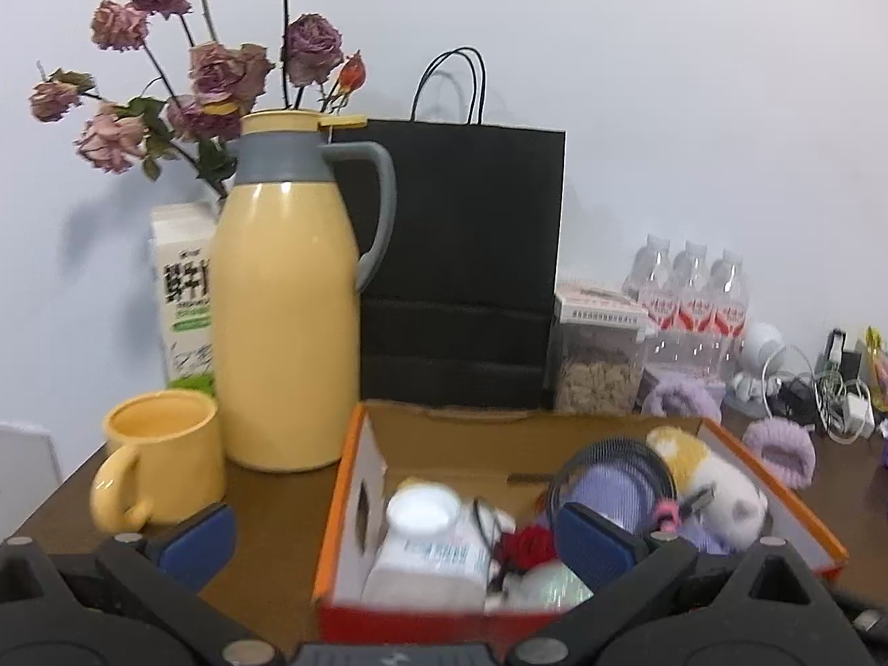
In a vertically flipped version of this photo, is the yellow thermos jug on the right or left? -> Left
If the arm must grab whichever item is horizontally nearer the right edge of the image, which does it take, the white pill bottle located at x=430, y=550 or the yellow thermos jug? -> The white pill bottle
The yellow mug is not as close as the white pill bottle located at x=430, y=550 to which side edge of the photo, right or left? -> Right
